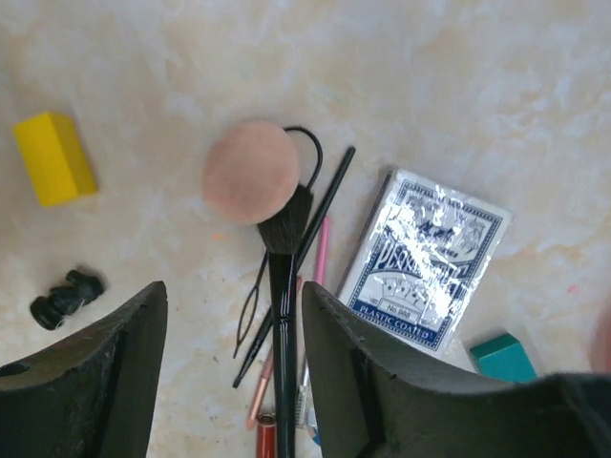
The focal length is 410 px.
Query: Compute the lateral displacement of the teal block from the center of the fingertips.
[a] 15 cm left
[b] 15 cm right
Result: [b]
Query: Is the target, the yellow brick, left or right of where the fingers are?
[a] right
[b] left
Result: [b]
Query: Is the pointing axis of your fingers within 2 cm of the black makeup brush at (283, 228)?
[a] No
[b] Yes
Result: [a]
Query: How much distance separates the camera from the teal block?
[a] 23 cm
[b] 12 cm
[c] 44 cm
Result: [a]
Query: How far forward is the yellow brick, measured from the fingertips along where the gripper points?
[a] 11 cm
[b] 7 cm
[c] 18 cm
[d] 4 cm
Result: [a]
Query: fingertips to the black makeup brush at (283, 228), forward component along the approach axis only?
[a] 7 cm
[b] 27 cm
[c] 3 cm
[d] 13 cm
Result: [a]
